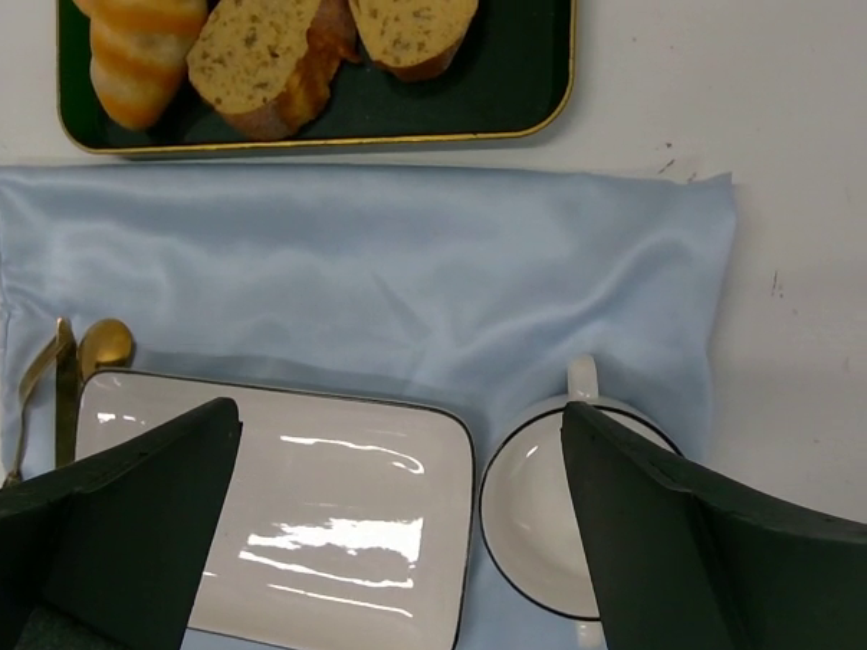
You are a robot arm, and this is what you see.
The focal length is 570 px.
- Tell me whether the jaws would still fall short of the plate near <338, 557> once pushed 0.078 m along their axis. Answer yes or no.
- no
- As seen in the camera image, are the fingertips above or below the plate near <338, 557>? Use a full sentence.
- In the camera image, the fingertips are above the plate near <338, 557>.
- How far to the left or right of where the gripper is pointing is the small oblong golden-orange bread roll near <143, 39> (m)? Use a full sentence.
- Laterally, the small oblong golden-orange bread roll near <143, 39> lies away from the gripper tips by 0.151 m left.
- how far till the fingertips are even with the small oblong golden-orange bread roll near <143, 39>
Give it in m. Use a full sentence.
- The approach-axis offset between the TCP and the small oblong golden-orange bread roll near <143, 39> is 0.247 m.
